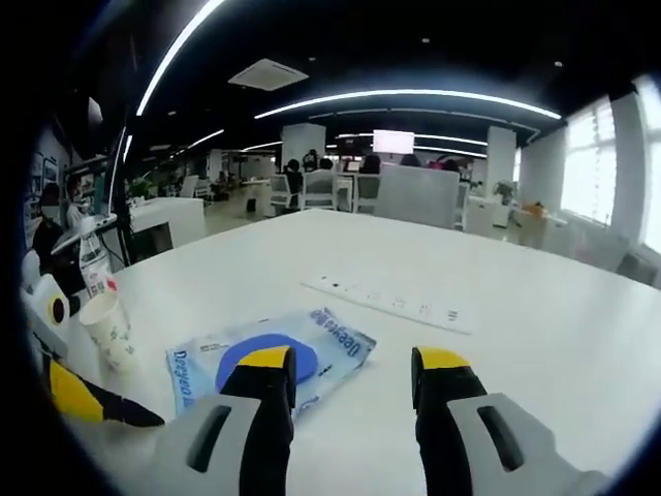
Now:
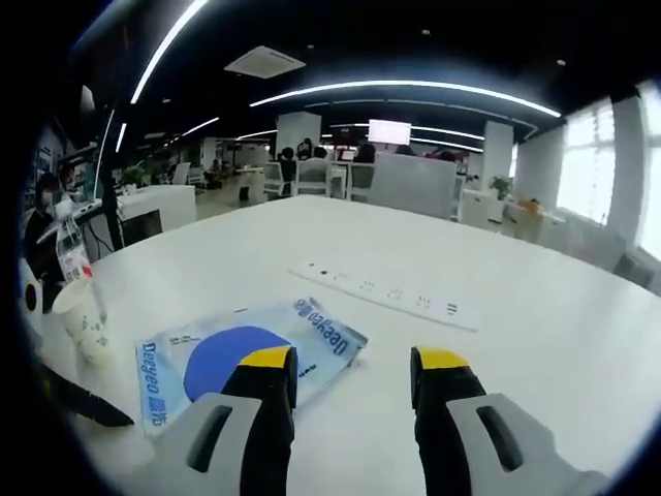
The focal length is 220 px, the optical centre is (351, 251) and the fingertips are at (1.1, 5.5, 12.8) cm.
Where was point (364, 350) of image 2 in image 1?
[373, 352]
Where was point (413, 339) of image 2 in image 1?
[415, 341]
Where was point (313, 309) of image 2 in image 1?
[328, 318]
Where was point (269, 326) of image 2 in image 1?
[290, 333]
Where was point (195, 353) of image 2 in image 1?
[225, 359]
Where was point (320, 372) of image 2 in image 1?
[335, 372]
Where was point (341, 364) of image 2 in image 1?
[354, 364]
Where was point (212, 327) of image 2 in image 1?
[238, 335]
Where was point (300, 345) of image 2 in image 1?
[318, 348]
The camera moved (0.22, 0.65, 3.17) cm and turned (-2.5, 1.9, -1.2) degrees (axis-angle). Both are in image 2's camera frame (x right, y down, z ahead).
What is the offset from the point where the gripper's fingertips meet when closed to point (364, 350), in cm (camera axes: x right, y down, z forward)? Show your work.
Same point in image 1: (373, 352)
Lens distortion: small
Corrected for the turn = (373, 352) rotated by (2.5, -1.9, 1.2) degrees = (363, 341)
Shift in y = 341 - 350 = -9 px, too small to triangulate
Depth ≈ 20.2 cm
Right of the camera ≈ 1.3 cm
Down from the camera ≈ 9.8 cm
Offset = (right, down, depth) - fingertips = (1.3, 9.8, 20.2) - (1.1, 5.5, 12.8) = (0.2, 4.3, 7.4) cm
Would the fingertips close on that exact spot? no
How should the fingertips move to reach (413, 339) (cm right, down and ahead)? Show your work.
Same point in image 1: (415, 341)
Lens distortion: small
Corrected for the turn = (415, 341) rotated by (2.5, -1.9, 1.2) degrees = (404, 330)
Shift in x = 404 - 413 = -9 px, too small to triangulate
Depth ≈ 21.9 cm
Right of the camera ≈ 6.8 cm
Down from the camera ≈ 9.6 cm
Offset = (right, down, depth) - fingertips = (6.8, 9.6, 21.9) - (1.1, 5.5, 12.8) = (5.7, 4.1, 9.1) cm
Would the fingertips close on that exact spot? no
